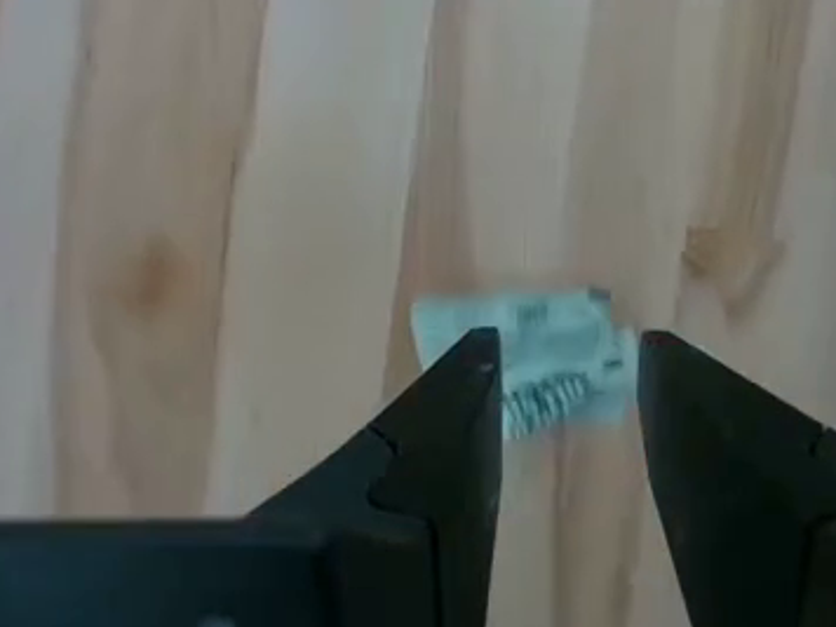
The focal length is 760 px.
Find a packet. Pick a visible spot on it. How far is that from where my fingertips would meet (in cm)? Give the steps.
Where the fingertips would meet: at (574, 362), depth ~ 11.0 cm
Packet: at (522, 339), depth ~ 22.1 cm
Ahead = object depth - fingertip depth = 22.1 - 11.0 = 11.1 cm
Right of the fingertips ~ -0.5 cm
Down from the fingertips ~ 1.3 cm
Straight-line distance = sqrt(ahead**2 + right**2 + down**2) = sqrt(11.1**2 + (-0.5)**2 + 1.3**2) = 11.2 cm
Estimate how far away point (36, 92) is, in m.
0.181
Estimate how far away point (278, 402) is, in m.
0.206
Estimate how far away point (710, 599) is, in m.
0.080
